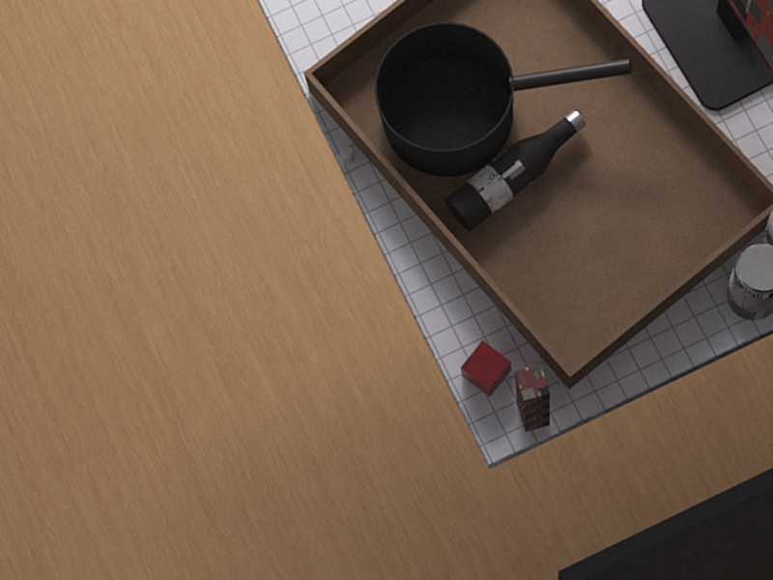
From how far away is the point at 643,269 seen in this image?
2.804 metres

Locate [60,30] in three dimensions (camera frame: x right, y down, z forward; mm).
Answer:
(-672, -535, 4010)

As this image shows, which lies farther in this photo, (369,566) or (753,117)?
(369,566)

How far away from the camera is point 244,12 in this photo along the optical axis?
3.988m

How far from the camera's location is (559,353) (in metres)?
2.779

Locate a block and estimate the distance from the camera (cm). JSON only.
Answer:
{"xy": [486, 368], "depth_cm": 273.2}

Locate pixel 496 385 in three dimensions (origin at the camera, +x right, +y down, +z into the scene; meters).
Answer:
(0.155, 0.135, 2.753)

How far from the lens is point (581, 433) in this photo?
12.093ft

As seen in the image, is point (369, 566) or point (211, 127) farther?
point (211, 127)

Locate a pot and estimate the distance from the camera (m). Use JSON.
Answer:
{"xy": [457, 96], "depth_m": 2.898}

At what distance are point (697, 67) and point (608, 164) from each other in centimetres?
20.0

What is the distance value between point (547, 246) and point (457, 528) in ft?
3.209

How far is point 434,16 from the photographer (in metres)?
2.942

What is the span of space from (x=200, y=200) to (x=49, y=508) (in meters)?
0.675

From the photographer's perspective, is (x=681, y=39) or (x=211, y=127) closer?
(x=681, y=39)

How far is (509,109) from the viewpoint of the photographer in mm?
2778

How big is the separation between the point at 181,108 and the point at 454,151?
1297 mm

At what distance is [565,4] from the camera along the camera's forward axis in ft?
9.615

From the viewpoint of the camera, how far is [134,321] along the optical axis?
12.529ft
